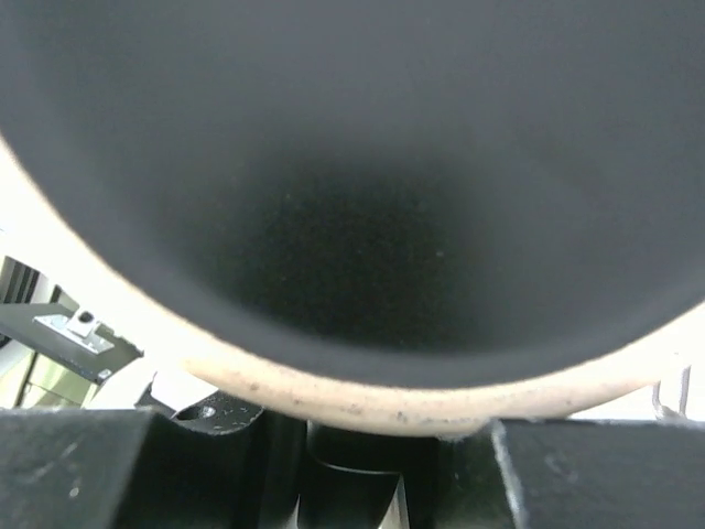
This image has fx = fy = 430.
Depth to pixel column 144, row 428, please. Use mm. Approximately 33 mm.
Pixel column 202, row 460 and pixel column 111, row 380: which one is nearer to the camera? Pixel column 202, row 460.
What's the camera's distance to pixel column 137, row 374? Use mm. Approximately 679 mm.
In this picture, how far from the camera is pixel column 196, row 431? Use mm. Approximately 33 mm.
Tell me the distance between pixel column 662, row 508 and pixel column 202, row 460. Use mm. Approximately 33 mm.
